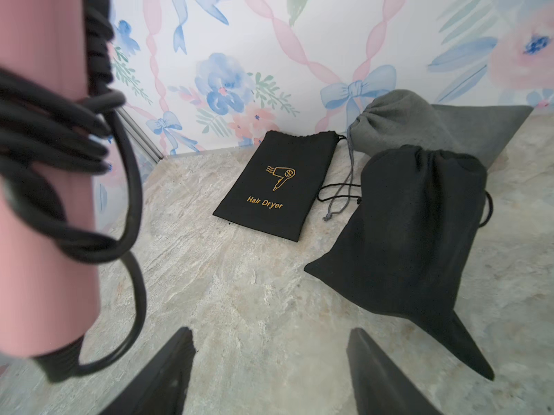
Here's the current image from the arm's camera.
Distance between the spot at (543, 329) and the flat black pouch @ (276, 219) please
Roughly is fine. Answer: 0.38 m
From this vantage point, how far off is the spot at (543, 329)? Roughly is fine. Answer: 0.26 m
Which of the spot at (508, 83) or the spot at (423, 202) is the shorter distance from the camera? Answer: The spot at (423, 202)
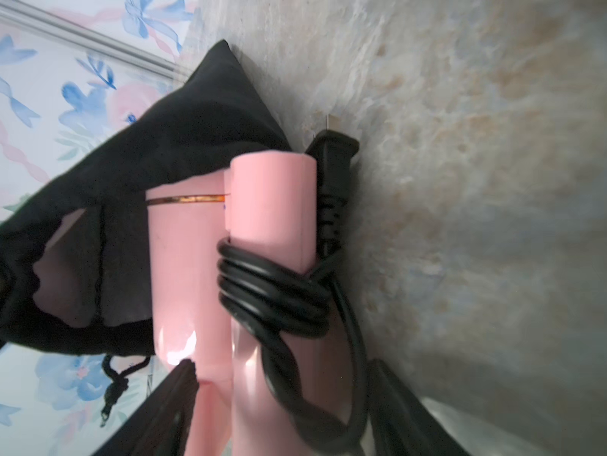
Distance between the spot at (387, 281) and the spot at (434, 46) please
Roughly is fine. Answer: 0.07 m
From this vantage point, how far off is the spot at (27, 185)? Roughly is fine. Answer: 0.51 m
